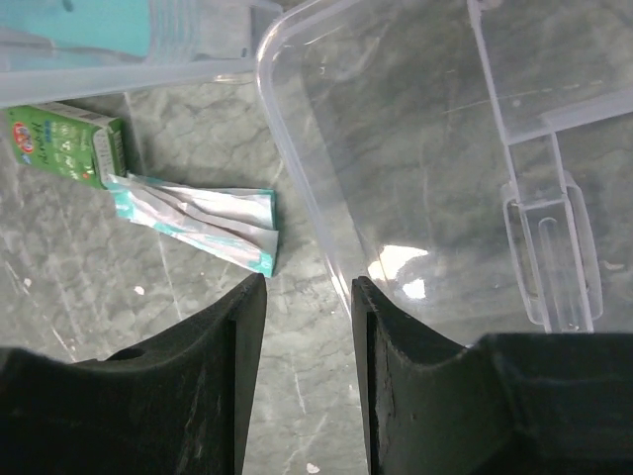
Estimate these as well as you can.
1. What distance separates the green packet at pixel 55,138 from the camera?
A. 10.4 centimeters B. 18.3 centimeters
B
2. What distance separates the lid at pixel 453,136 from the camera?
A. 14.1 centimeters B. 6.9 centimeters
A
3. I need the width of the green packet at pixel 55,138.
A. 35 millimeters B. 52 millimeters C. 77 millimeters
A
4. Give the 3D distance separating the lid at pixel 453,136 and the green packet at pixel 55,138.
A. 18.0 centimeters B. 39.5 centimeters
A
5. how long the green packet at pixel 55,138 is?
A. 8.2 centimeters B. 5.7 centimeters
B
